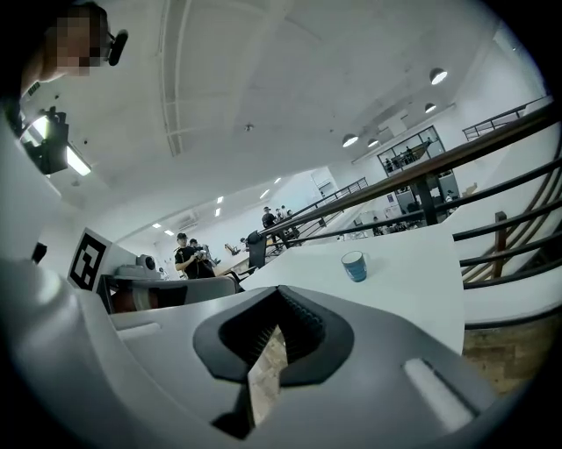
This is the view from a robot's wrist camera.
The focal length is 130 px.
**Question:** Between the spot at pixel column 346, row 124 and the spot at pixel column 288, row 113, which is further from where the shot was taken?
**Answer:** The spot at pixel column 346, row 124

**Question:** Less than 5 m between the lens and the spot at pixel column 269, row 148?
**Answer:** Yes

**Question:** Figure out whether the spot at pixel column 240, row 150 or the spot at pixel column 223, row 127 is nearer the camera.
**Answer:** The spot at pixel column 223, row 127

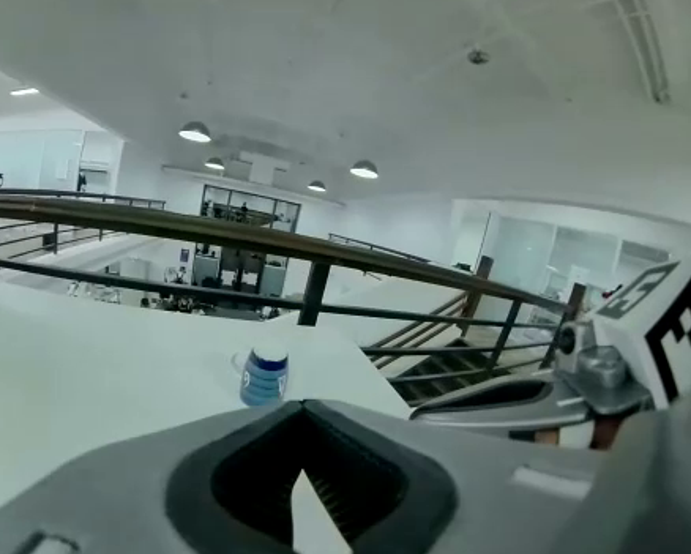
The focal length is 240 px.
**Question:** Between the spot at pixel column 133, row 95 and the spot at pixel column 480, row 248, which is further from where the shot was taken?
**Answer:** The spot at pixel column 480, row 248

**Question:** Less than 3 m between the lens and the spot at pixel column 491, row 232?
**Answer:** No

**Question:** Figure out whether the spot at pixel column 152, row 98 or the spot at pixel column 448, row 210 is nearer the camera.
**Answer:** The spot at pixel column 152, row 98

